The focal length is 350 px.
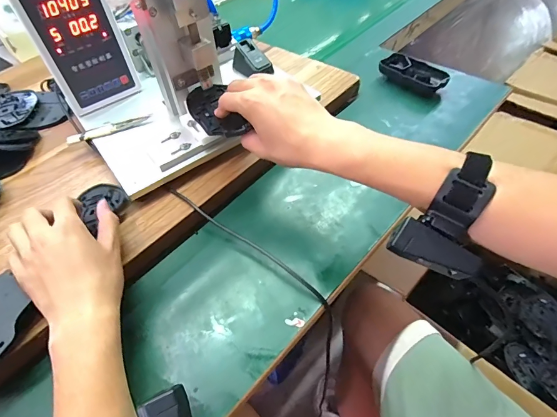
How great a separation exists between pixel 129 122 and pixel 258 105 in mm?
250

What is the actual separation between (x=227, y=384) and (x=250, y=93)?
0.918 feet

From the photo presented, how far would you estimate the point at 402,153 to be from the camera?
1.019 ft

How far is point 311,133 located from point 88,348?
0.872 ft

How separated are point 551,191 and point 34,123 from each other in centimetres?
66.1

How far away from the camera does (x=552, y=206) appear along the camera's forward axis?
26.7cm

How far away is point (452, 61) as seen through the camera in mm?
1271

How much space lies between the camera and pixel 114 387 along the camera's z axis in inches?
10.66

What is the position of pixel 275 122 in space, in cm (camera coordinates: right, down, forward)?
(-0.3, -8.4, 33.9)

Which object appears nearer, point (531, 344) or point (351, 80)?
point (351, 80)

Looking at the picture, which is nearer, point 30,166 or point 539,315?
point 30,166

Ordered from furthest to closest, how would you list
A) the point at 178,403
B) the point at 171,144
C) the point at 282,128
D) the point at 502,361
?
the point at 502,361, the point at 171,144, the point at 282,128, the point at 178,403

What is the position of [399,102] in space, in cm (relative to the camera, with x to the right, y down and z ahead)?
(19.6, -17.5, 58.6)

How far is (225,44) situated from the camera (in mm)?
579

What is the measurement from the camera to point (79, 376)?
262mm

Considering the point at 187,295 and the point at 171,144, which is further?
the point at 171,144

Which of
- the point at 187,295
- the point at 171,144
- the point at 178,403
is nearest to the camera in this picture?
the point at 178,403

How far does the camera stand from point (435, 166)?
303mm

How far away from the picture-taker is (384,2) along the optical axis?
1.172m

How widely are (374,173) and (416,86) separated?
33.3cm

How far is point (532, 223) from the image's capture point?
27.5 centimetres

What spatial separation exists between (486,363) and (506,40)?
1116mm

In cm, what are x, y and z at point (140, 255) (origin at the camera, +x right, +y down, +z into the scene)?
(-15.2, 5.2, 37.8)
